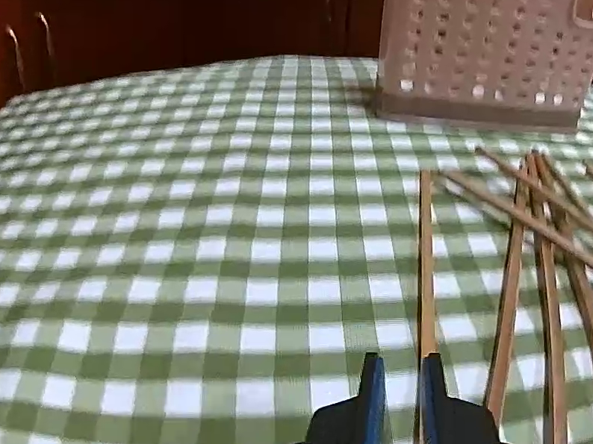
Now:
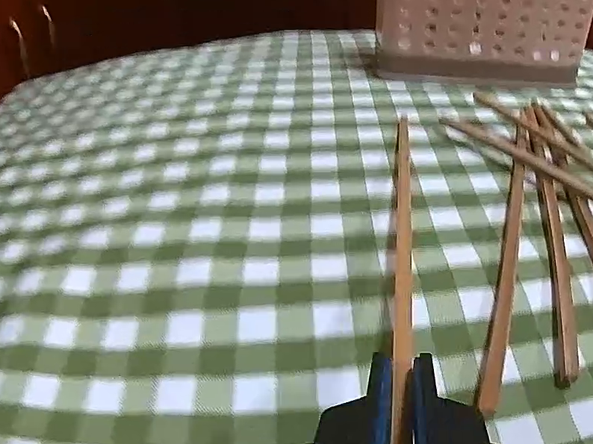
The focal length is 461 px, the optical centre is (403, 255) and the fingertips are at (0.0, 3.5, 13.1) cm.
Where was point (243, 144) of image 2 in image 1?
[240, 190]
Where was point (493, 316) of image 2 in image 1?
[487, 390]
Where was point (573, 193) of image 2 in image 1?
[571, 258]
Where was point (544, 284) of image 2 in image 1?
[537, 359]
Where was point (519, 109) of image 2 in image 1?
[520, 158]
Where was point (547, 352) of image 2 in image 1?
[537, 431]
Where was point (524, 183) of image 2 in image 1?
[522, 245]
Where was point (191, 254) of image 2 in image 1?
[188, 314]
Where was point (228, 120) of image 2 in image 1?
[225, 160]
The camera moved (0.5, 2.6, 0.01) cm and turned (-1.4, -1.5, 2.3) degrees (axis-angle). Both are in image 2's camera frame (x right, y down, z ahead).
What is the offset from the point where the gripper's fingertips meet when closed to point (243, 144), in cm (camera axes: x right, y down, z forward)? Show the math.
In image 1: (240, 190)
Lens distortion: too large to triangulate
Depth by eye ≈ 26.4 cm
Right of the camera ≈ -9.7 cm
Down from the camera ≈ -6.8 cm
Offset = (right, down, depth) - fingertips = (-9.7, -6.8, 26.4) - (0.0, 3.5, 13.1) = (-9.7, -10.3, 13.3) cm
Between the fingers? no
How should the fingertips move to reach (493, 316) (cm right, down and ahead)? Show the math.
In image 1: (487, 390)
Lens distortion: too large to triangulate
Depth by eye ≈ 17.9 cm
Right of the camera = (x - centre x) · depth / focal length = (493 - 403) · 17.9 / 461 = 3.5 cm
Down from the camera = (y - centre y) · depth / focal length = (316 - 255) · 17.9 / 461 = 2.4 cm
Offset = (right, down, depth) - fingertips = (3.5, 2.4, 17.9) - (0.0, 3.5, 13.1) = (3.5, -1.1, 4.8) cm
Between the fingers? no
